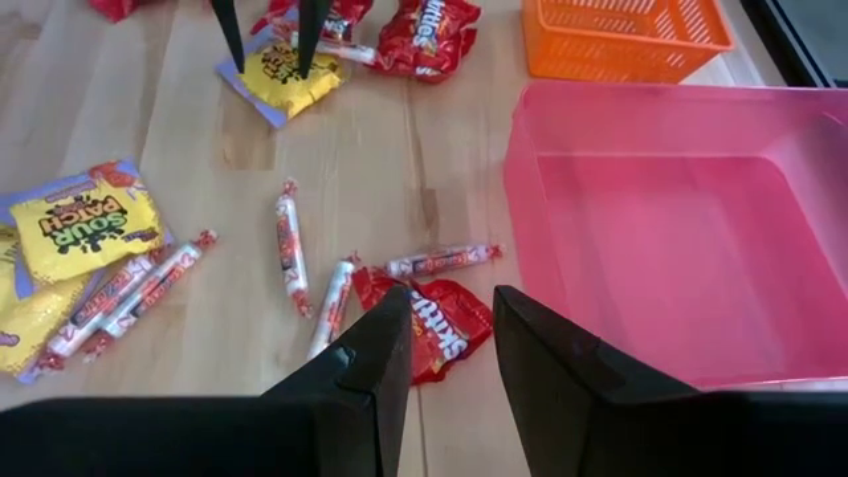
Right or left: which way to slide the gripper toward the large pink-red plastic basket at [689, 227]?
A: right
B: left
A

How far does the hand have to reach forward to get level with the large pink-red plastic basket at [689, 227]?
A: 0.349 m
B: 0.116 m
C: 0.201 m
C

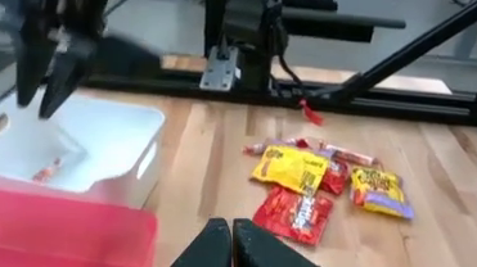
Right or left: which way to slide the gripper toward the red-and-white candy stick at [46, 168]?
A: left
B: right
A

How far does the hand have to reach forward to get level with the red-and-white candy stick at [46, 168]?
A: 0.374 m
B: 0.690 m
A

